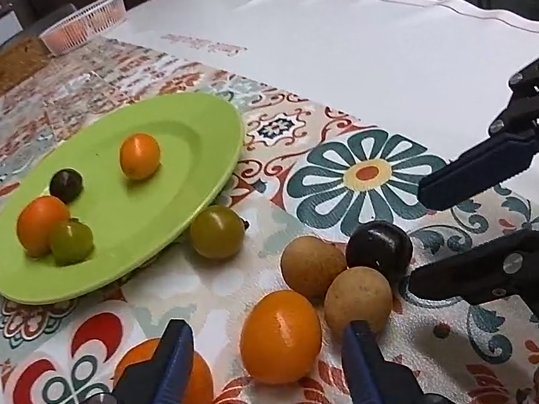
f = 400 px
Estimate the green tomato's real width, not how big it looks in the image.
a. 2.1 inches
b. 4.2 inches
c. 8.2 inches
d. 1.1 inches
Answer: d. 1.1 inches
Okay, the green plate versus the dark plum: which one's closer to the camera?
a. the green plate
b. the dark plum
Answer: b. the dark plum
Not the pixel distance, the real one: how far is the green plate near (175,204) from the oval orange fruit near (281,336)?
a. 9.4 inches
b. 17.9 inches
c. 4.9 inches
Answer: c. 4.9 inches
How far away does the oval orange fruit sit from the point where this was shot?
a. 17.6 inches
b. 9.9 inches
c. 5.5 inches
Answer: c. 5.5 inches
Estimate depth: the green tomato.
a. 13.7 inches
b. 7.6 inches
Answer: b. 7.6 inches
